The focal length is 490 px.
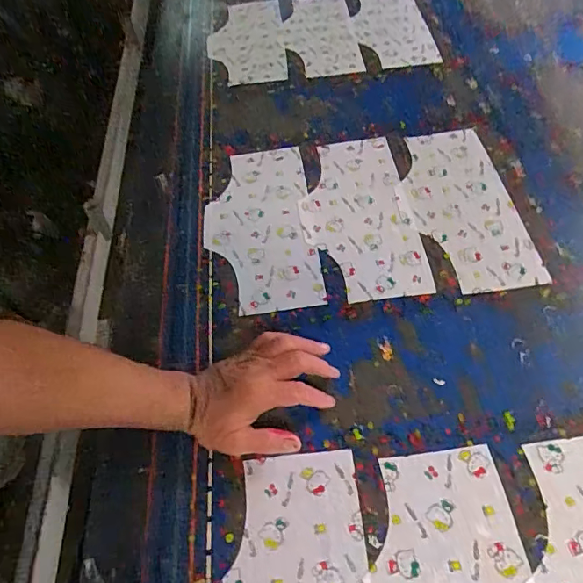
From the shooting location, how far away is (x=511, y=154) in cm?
76.8

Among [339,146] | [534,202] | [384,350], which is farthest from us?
[339,146]

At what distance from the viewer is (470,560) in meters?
0.450

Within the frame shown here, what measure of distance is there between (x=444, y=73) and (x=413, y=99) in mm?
89

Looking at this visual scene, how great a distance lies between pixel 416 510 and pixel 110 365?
324mm

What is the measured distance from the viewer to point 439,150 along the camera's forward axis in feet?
2.588

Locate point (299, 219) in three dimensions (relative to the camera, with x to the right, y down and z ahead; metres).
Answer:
(0.012, -0.105, 0.723)

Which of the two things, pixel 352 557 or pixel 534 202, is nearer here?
pixel 352 557

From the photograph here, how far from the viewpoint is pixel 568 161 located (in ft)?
2.462

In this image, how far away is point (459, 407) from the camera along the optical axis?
0.535 meters

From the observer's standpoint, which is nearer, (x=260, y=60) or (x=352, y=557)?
(x=352, y=557)

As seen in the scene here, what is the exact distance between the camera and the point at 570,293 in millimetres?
610

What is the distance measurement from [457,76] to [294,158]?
348mm

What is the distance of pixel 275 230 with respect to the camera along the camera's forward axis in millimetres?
720

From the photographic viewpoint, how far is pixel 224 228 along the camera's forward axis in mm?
731

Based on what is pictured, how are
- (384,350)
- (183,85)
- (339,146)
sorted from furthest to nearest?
(183,85), (339,146), (384,350)

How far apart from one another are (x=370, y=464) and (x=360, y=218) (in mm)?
349

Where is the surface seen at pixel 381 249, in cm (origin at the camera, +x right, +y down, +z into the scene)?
(12.3, -5.7, 67.8)

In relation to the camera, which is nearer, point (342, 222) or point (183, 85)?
point (342, 222)

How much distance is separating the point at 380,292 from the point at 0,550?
1.603ft

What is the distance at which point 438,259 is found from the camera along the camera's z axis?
659 mm

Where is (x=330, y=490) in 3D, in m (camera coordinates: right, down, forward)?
(0.039, 0.200, 0.497)

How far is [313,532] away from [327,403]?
0.127 meters
